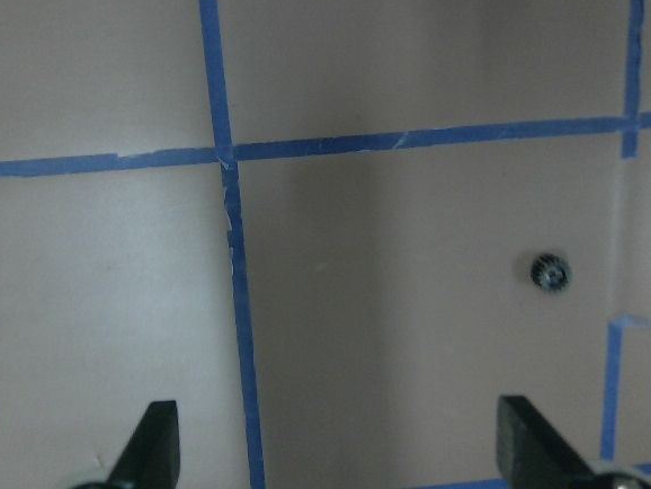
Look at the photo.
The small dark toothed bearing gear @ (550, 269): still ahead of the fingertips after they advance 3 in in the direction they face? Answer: Yes.
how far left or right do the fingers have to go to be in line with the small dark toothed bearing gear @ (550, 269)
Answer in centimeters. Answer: right: 14.7
